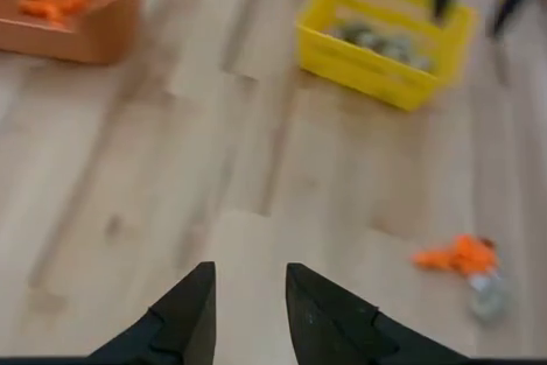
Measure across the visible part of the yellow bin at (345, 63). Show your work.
Real size: about 14.9 cm
Edges: (299, 55), (464, 55)
Size in the image = 464 - 299 = 165 px
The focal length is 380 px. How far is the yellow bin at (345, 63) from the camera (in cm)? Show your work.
Distance from the camera = focal length * real size / size in the image = 380 * 14.9 / 165 = 34.3 cm
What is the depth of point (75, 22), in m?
0.34
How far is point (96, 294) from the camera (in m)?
0.30
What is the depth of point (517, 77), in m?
0.41
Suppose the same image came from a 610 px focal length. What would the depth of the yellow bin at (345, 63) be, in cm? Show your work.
Distance from the camera = focal length * real size / size in the image = 610 * 14.9 / 165 = 55.1 cm
